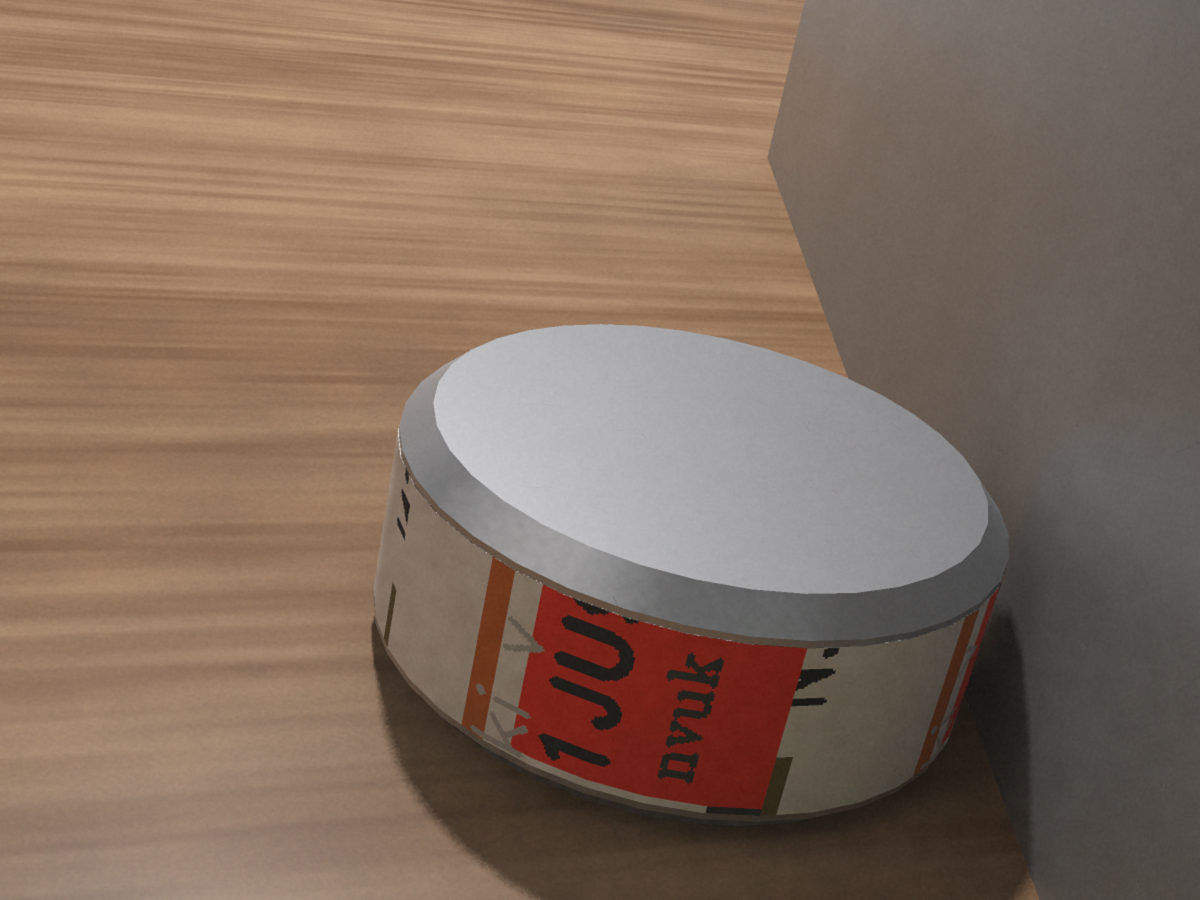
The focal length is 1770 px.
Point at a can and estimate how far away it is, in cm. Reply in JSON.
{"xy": [684, 572], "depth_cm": 20.9}
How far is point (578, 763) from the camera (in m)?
0.218
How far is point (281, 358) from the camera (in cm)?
32.3
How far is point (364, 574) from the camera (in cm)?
26.2
